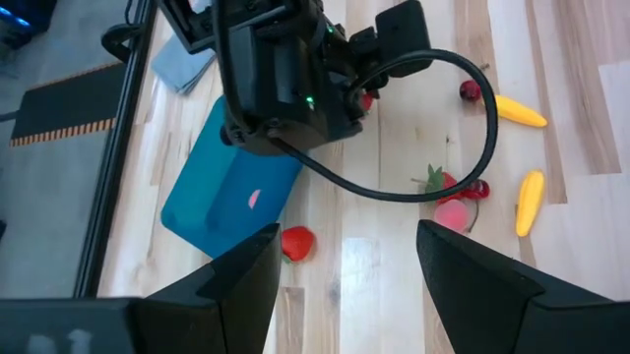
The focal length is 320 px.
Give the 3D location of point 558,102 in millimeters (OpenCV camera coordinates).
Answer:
(243, -78, 318)

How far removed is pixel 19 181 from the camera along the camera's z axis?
7.446 feet

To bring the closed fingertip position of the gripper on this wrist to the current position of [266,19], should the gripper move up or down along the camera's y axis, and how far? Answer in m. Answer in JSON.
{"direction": "up", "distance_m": 0.112}

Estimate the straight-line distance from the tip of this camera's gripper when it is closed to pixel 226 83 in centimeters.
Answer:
11.8

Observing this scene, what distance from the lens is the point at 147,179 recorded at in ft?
1.711

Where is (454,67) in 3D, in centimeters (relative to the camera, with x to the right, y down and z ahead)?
(15.9, -13.2, 37.0)

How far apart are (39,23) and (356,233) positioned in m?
3.622

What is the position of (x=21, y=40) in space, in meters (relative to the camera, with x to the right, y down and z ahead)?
(-2.637, -1.237, 2.809)

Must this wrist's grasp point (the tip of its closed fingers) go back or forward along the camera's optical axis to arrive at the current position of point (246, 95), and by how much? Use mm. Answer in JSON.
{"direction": "forward", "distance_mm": 69}

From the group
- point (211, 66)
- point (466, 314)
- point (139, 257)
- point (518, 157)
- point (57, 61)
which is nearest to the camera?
point (466, 314)

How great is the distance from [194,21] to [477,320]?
21.1cm

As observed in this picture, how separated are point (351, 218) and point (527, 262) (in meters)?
0.176

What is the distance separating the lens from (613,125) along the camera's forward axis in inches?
11.65

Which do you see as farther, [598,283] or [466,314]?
[598,283]

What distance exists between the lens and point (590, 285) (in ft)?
0.894

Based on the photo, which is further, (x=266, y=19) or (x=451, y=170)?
(x=451, y=170)

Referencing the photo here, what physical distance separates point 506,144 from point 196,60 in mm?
482

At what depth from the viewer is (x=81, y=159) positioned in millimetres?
2042

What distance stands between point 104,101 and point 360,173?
7.616 feet

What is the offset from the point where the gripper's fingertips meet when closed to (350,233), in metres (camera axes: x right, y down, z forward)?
(0.027, 0.042, 0.257)

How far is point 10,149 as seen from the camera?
2428 millimetres

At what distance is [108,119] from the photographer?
2031mm

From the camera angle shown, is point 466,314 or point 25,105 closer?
point 466,314

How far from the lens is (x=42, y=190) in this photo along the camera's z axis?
2.126m

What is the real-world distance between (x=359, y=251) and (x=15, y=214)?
2.815 m

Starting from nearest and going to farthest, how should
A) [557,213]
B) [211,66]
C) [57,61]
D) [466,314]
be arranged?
[466,314], [557,213], [211,66], [57,61]

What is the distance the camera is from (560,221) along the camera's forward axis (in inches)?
11.52
